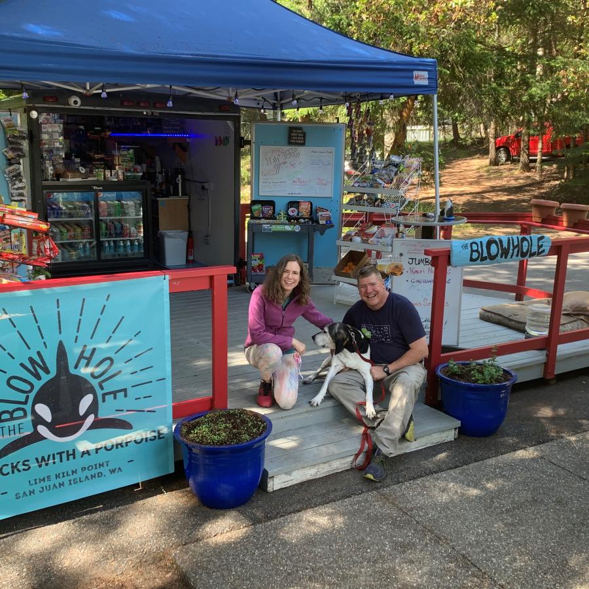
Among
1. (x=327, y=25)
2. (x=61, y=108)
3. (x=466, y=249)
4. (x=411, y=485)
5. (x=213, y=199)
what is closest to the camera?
(x=411, y=485)

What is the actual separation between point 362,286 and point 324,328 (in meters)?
0.38

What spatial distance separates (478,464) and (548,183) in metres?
18.4

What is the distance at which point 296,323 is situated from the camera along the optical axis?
260 inches

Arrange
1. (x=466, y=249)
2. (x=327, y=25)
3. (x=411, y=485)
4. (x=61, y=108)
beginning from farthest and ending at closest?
(x=327, y=25)
(x=61, y=108)
(x=466, y=249)
(x=411, y=485)

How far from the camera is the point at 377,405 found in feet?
14.7

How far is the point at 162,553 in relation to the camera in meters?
3.22

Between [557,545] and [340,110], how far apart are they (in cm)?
1212

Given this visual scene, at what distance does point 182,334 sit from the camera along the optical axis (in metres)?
6.09

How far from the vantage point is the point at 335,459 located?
13.3 feet

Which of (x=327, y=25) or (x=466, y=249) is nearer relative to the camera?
(x=466, y=249)

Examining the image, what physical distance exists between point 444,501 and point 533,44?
574 inches

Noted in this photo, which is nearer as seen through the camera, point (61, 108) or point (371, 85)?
point (371, 85)

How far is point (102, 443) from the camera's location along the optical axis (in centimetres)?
358

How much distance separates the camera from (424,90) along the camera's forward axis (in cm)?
590

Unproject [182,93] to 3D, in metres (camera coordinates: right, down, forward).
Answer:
(-1.33, -2.38, 7.69)

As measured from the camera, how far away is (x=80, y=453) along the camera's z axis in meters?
3.52

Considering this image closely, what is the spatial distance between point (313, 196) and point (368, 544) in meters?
5.54

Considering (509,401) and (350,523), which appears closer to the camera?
(350,523)

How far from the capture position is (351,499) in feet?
12.3

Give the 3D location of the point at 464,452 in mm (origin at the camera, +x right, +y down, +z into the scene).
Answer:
(1159, 1074, 4402)

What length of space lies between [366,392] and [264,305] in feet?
2.96

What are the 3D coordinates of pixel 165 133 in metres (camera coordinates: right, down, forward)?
(-1.80, -2.25, 9.08)
